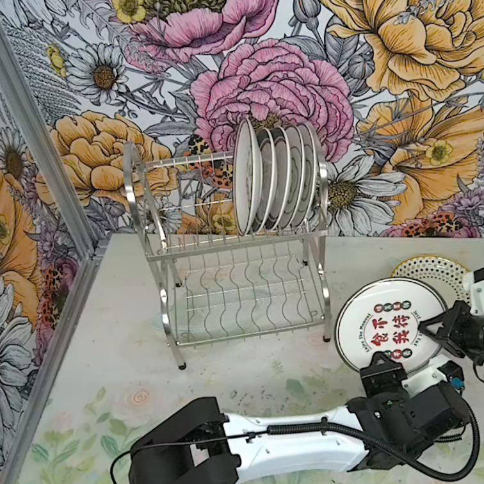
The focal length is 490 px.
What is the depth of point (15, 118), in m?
0.959
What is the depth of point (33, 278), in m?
1.034
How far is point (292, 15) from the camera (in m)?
0.871
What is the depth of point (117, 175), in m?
1.129
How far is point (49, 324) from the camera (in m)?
1.101
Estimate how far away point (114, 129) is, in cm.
102.9
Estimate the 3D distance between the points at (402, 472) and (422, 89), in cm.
73.7
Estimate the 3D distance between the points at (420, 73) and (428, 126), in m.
0.121
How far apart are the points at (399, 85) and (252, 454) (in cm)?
78.7
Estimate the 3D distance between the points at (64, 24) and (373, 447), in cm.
89.0
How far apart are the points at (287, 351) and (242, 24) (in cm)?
63.3
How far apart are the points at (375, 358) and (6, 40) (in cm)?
87.7
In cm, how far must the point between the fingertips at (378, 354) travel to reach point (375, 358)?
2.0
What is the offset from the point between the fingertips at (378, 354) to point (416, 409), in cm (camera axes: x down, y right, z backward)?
4.2, 1.6, 20.4
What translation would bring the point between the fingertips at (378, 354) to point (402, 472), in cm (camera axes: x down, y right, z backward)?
21.9, 5.1, -5.1
